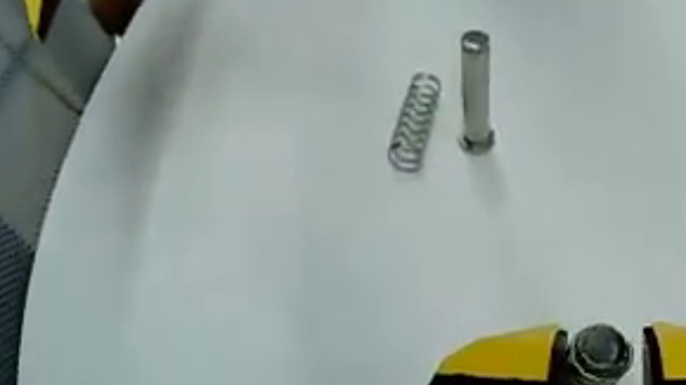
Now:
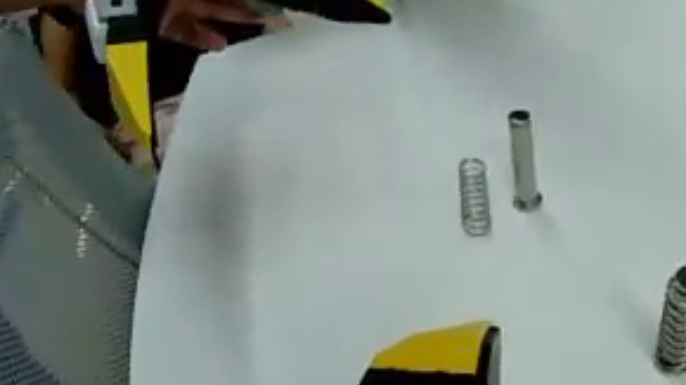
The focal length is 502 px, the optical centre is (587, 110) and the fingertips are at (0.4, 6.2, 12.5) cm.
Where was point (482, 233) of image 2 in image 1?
[411, 169]
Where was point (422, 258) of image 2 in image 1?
[342, 185]
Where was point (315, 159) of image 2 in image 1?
[268, 40]
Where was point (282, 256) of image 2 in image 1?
[203, 149]
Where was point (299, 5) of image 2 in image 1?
out of view
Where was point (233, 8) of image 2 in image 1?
out of view
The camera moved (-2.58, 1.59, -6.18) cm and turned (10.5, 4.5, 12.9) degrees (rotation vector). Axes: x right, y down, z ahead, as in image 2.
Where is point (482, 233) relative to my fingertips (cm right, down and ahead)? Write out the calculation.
Same point in image 1: (411, 169)
Lens distortion: small
With the camera's turn undone = (411, 169) rotated by (-10.5, -4.5, -12.9) degrees = (386, 315)
Disparity in x = 386 - 482 = -96 px
Pixels from centre = 386 - 587 = -201 px
Depth = (focal length * move right - pixels from centre * move ahead) / disparity = (502 * (-2.58) - (-201) * (-6.18)) / (-96) = (-1295.16 - 1242.18) / (-96) = -2537.34 / (-96) = 26.4 cm
Right of the camera ~ -5.8 cm
Down from the camera ~ 6.7 cm
From the fingertips = (right, down, depth) - fingertips = (-5.8, 6.7, 26.4) - (0.4, 6.2, 12.5) = (-6.2, 0.5, 13.9) cm
Would closing now pinch that exact spot? no
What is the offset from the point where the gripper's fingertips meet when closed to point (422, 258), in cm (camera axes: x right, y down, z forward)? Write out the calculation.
Same point in image 1: (342, 185)
Lens distortion: too large to triangulate
Depth ~ 24.0 cm
Right of the camera ~ -8.5 cm
Down from the camera ~ 7.6 cm
From the fingertips = (right, down, depth) - fingertips = (-8.5, 7.6, 24.0) - (0.4, 6.2, 12.5) = (-8.9, 1.4, 11.5) cm
Would closing now pinch that exact spot? no
